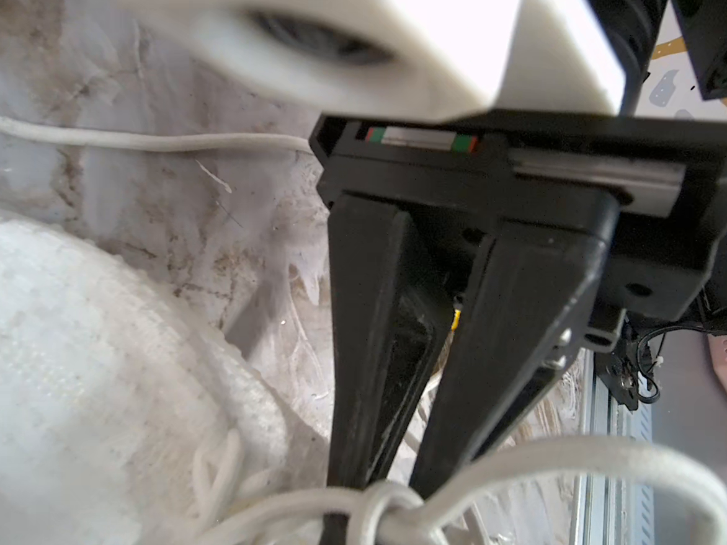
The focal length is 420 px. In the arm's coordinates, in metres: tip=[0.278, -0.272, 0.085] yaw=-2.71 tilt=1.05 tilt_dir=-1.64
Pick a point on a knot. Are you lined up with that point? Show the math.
Knot: at (374, 503)
Spot straight below the gripper: (360, 533)
Gap right in the image ≈ -0.009 m (as if seen from straight overhead; perspective puts the point's pixel right of the landing spot)
Gap up in the image ≈ 0.006 m
Image right, in the arm's axes = (cos(yaw), sin(yaw)) = (cos(-2.71), sin(-2.71)) = (-0.908, -0.418)
Image up, in the arm's axes = (-sin(yaw), cos(yaw)) = (0.418, -0.908)
Move = gap right × image right + gap up × image up = -0.009 × (-0.908, -0.418) + 0.006 × (0.418, -0.908) = (0.011, -0.002) m
Target = tip + move = (0.278, -0.272) + (0.011, -0.002) = (0.289, -0.274) m
Length of the move = √(0.011² + (-0.002)²) = 0.011 m
Lined up (within 0.02 m)? 0.011 < 0.02, so yes
